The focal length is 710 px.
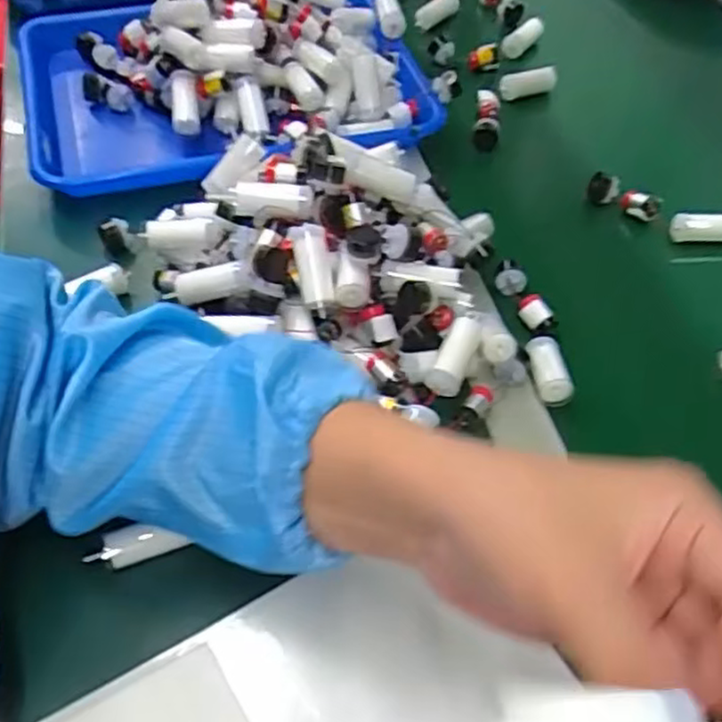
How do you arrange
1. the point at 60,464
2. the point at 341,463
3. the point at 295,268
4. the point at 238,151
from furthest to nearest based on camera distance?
the point at 238,151 → the point at 295,268 → the point at 60,464 → the point at 341,463

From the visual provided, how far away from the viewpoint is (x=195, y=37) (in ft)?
1.96

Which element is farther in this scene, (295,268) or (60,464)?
(295,268)

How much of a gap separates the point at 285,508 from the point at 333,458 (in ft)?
0.10

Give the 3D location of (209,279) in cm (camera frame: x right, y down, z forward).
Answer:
(-9.8, -5.1, 46.9)

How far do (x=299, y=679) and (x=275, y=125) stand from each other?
0.46 meters

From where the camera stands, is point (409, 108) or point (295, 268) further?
point (409, 108)

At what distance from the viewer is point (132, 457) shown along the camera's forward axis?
12.12 inches

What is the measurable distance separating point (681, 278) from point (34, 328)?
785 millimetres

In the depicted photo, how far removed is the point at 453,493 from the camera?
243mm

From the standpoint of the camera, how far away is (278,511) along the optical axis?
10.95 inches

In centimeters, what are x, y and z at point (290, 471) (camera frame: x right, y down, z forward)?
(-2.8, 4.4, 27.8)

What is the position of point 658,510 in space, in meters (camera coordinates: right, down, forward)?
(0.097, 0.049, 0.229)

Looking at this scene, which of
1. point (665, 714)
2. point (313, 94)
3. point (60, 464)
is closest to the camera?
point (665, 714)

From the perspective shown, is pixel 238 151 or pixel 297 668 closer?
pixel 297 668

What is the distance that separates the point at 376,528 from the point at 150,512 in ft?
0.38

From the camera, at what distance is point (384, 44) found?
69.2 centimetres

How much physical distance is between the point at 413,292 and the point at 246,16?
323mm

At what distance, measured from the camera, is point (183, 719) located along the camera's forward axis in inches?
12.79

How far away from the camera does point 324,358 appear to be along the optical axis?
30.8 cm

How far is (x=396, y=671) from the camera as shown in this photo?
34.5 centimetres

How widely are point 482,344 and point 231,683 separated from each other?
0.811 feet

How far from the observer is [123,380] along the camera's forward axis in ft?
1.06
